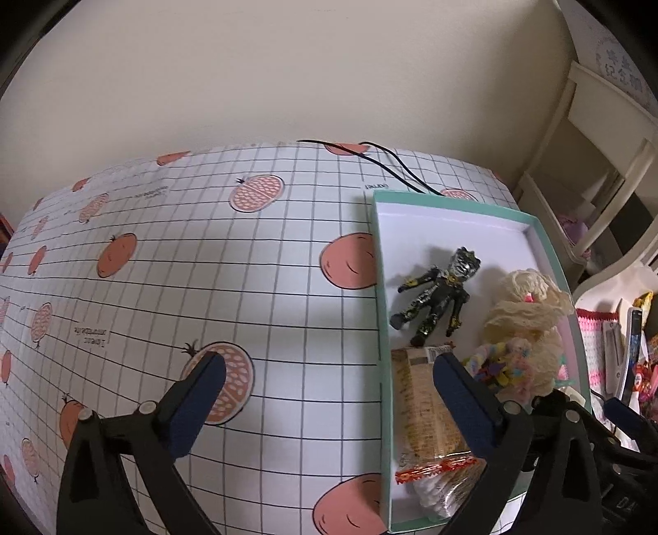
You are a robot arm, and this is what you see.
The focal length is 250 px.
Operator: Which has more distance from the camera: the surface at 231,375 or the surface at 275,311? Answer in a sentence.
Robot: The more distant is the surface at 275,311.
Operator: Please tell me the depth of the surface at 487,375 as seen from the camera. Tell me briefly.
Robot: 0.14 m from the camera.
Operator: At what distance from the camera does the surface at 219,144 appear? Tell me briefly.
Robot: Roughly 0.37 m.
Operator: The surface at 487,375 from the surface at 235,476, distance? Answer in a sentence.
Robot: My estimate is 0.20 m.
